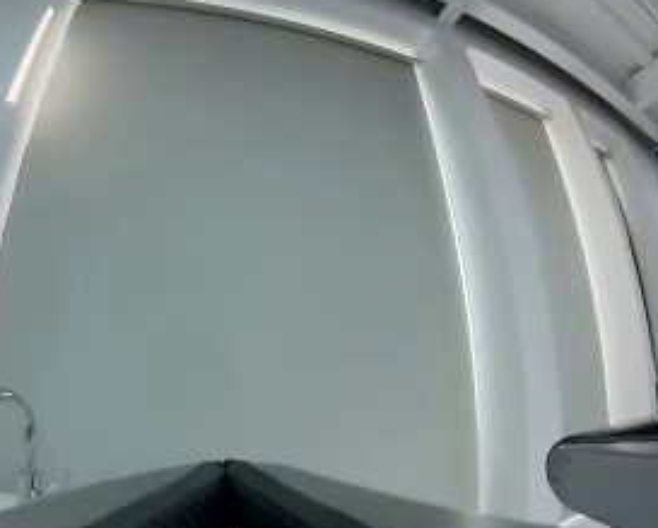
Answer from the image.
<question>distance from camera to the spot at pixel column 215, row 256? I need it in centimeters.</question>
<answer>About 91.4cm from the camera.</answer>
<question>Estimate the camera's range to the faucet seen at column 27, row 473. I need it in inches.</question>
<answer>That's 16.5in.</answer>
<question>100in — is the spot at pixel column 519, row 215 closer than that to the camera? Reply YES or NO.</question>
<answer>YES</answer>
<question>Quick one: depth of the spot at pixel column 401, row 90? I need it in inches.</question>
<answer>The camera is 58.8in from the spot at pixel column 401, row 90.</answer>
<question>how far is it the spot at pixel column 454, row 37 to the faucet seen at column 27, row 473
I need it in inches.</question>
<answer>About 82.9in, straight-line.</answer>
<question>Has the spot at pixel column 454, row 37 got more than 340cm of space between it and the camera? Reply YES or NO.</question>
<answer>NO</answer>
